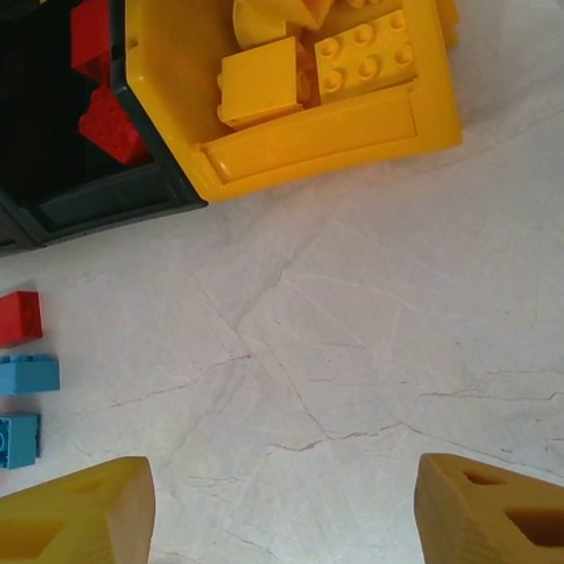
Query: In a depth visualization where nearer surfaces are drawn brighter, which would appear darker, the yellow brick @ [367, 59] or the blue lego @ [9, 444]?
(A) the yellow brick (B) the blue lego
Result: B
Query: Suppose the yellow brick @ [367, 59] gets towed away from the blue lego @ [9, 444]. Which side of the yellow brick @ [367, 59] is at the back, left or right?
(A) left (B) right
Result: A
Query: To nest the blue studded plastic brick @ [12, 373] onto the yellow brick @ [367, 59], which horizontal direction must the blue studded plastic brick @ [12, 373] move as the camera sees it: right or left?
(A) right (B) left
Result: A
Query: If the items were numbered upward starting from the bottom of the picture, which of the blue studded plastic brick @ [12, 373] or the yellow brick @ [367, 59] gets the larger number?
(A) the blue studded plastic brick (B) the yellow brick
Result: B
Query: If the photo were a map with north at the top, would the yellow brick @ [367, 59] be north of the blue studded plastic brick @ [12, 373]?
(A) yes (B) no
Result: A
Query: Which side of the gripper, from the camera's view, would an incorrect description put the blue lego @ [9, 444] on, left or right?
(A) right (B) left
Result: A
